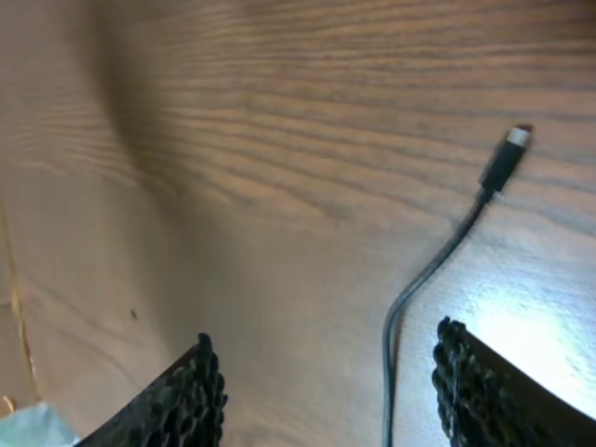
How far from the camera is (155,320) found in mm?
427

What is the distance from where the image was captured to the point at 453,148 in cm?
19.6

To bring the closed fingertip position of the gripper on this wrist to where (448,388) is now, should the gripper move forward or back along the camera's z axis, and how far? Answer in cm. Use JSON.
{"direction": "back", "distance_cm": 2.4}

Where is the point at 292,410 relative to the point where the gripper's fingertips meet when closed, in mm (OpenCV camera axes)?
(-8, 111, 219)

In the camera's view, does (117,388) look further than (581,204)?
Yes

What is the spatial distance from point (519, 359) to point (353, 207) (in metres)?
0.118

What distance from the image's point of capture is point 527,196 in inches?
7.04

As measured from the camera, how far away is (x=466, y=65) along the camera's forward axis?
185mm

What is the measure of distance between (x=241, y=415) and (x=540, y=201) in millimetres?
302

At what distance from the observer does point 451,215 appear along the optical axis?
20.3 cm

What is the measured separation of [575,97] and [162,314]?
386mm

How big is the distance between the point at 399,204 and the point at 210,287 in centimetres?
19.6

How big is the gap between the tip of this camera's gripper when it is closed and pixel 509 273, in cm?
13.7

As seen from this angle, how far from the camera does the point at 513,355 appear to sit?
0.196m

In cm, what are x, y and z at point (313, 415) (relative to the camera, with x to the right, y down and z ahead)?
(1.2, 14.3, 29.9)

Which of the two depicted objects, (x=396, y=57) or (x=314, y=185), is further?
(x=314, y=185)

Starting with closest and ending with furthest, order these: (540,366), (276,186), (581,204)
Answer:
(581,204), (540,366), (276,186)

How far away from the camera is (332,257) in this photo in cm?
25.9

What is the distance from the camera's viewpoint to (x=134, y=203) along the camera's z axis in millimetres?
407

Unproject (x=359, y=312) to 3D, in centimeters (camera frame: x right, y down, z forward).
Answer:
(3.9, 5.6, 25.3)

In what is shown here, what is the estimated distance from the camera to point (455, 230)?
0.204 m

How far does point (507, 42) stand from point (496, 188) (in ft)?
0.212

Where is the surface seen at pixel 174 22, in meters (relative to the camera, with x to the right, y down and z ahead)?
(-0.096, -0.156, 0.315)

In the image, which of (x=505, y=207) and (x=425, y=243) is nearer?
(x=505, y=207)

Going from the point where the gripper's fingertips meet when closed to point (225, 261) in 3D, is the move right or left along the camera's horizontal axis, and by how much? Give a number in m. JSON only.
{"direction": "left", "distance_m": 0.062}

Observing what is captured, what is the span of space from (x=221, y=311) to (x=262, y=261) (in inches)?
3.01

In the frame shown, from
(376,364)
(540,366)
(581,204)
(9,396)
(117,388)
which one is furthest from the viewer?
(9,396)
